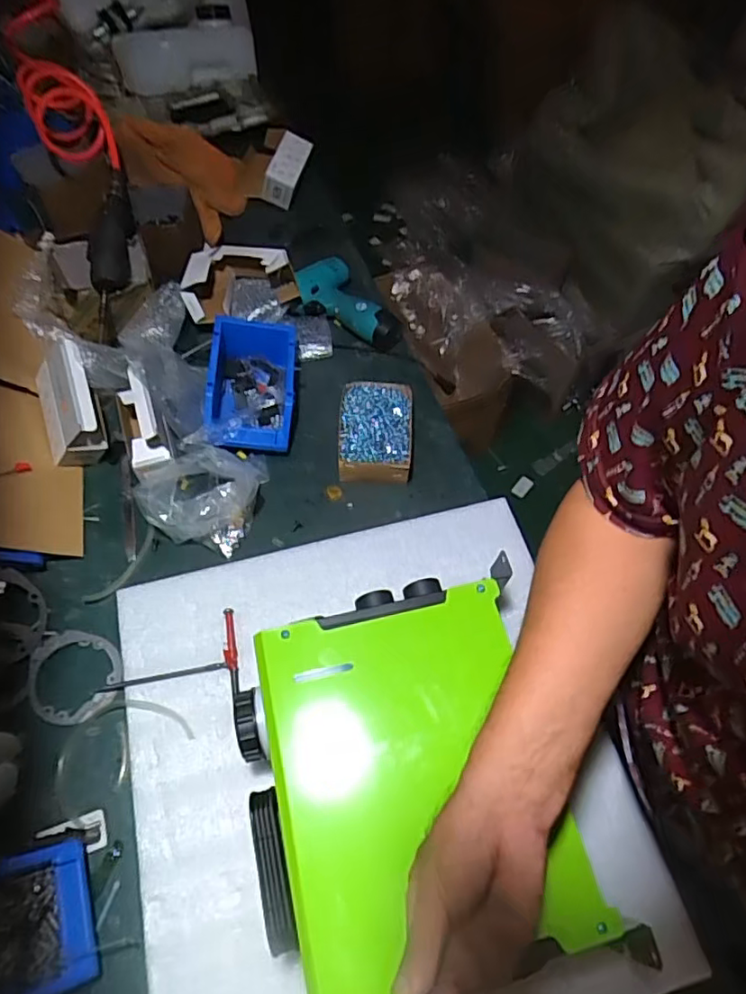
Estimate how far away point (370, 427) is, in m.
0.79
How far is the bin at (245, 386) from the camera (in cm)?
82.7
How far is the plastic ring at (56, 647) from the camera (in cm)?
67.3
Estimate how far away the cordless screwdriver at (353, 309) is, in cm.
92.4
